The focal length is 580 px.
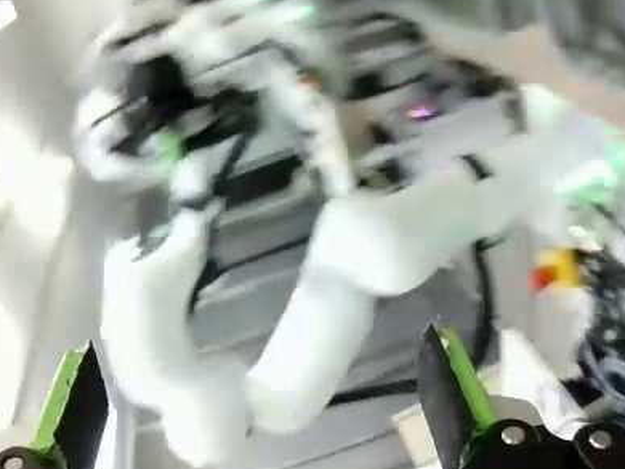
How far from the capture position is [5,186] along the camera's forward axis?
3006 millimetres

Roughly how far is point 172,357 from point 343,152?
1.92 metres

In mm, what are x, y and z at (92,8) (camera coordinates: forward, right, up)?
(4701, -1943, 2023)

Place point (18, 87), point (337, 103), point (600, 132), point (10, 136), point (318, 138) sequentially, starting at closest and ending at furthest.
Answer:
point (600, 132)
point (337, 103)
point (318, 138)
point (10, 136)
point (18, 87)

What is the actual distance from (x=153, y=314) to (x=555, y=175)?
21.94 inches

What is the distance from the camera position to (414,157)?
2526mm

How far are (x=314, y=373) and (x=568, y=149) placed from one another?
44.9 centimetres

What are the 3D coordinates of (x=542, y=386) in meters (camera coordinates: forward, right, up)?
(0.973, 0.415, -0.273)

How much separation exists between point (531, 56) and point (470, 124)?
78.87 inches

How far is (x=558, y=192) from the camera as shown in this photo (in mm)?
734

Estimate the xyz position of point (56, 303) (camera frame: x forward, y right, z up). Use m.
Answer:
(3.145, -1.465, -0.414)

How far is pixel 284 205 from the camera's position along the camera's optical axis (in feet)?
20.95

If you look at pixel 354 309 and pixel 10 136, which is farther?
pixel 10 136

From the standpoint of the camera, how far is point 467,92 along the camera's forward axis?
8.385ft

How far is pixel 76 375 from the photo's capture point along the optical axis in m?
0.12

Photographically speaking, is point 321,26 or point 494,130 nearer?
point 321,26

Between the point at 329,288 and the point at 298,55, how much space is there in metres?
1.66

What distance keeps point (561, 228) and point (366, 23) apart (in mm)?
1573

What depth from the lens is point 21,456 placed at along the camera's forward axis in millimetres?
92

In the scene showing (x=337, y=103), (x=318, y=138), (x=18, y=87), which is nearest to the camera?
(x=337, y=103)

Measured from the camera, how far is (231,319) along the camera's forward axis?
4.42 meters

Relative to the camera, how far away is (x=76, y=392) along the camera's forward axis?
4.64 inches
